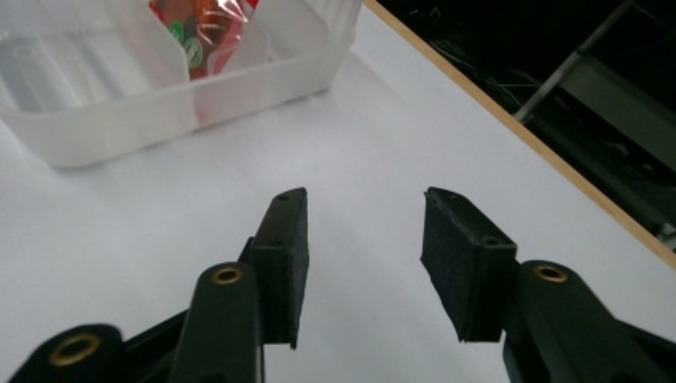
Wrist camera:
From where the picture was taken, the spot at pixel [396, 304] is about 0.210m away.
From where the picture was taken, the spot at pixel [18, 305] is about 0.157m away.
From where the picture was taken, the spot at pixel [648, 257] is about 0.303m away.
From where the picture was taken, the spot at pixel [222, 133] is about 0.246m away.
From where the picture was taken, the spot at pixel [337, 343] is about 0.187m away.
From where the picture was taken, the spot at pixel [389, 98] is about 0.327m away.
